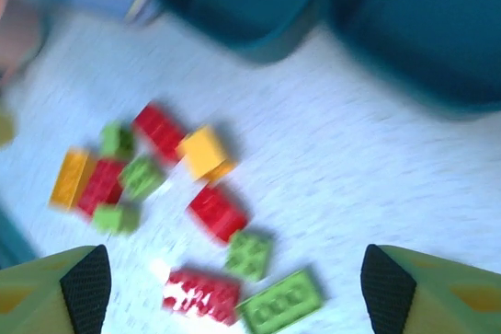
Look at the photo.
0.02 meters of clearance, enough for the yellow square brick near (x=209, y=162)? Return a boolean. false
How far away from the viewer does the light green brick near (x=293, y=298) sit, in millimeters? 281 millimeters
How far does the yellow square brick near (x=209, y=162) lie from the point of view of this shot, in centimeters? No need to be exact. 32 centimeters
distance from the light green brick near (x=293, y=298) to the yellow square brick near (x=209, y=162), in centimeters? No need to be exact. 13 centimeters
